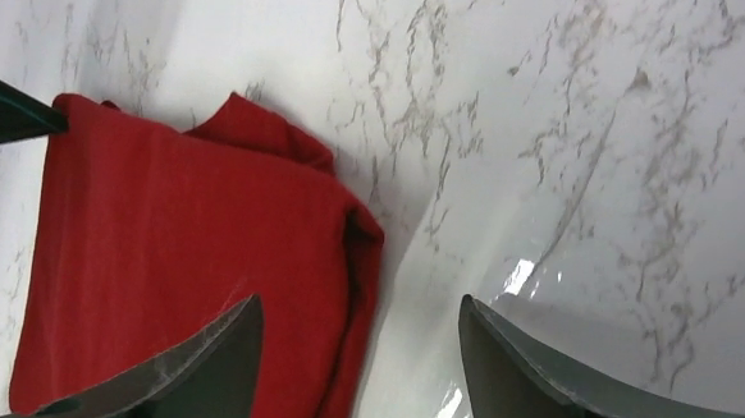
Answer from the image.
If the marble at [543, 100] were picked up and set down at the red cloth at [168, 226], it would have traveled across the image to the left.
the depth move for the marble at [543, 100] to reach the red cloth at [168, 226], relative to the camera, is farther
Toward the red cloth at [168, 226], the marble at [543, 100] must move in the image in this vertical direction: down.
